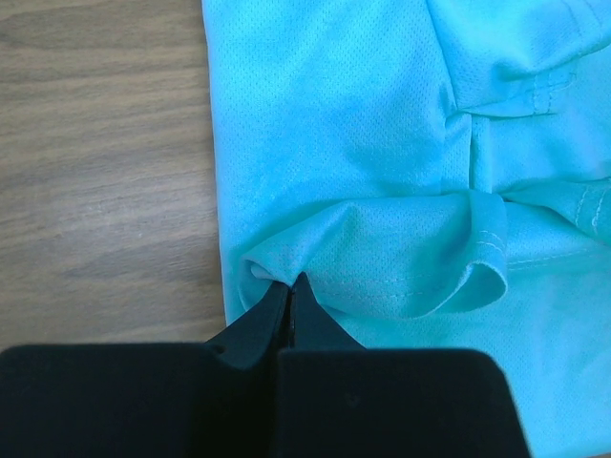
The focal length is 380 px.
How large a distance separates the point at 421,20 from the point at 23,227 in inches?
6.93

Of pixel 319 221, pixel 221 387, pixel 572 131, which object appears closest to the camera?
pixel 221 387

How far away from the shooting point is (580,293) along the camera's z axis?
0.571ft

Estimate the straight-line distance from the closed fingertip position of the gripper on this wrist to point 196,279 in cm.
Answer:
4.2

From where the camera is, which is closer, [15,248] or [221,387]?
[221,387]

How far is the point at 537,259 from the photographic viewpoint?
165mm

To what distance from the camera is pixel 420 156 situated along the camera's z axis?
6.07 inches

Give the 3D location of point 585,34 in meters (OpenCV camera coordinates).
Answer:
(0.113, -0.081, 0.151)

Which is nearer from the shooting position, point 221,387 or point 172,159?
point 221,387

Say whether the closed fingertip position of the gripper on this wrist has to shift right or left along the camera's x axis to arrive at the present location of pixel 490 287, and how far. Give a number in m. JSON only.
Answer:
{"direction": "right", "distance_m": 0.079}

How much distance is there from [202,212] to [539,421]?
0.608 feet

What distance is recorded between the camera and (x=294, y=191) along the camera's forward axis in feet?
0.497

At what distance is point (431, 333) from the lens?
0.539 feet

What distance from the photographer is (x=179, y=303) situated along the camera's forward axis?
0.158 m

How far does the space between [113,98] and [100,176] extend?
0.031 metres

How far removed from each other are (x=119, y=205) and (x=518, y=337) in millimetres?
184

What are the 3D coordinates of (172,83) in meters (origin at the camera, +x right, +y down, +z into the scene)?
(-0.054, -0.059, 0.147)

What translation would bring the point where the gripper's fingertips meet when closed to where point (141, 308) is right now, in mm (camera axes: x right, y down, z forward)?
(-64, 13, 7)

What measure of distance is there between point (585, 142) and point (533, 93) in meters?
0.037

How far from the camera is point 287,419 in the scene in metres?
0.030

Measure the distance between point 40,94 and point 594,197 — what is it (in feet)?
0.748

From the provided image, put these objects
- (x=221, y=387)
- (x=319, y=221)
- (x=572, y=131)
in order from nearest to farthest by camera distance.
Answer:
(x=221, y=387) < (x=319, y=221) < (x=572, y=131)

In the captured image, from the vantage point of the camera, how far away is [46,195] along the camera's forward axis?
0.145 meters

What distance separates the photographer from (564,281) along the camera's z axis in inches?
6.75

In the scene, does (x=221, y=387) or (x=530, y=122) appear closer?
(x=221, y=387)

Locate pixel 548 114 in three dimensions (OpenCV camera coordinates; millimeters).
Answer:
(107, -53, 164)

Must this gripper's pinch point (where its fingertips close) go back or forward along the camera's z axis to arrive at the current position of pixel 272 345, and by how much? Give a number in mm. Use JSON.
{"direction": "back", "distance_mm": 70}
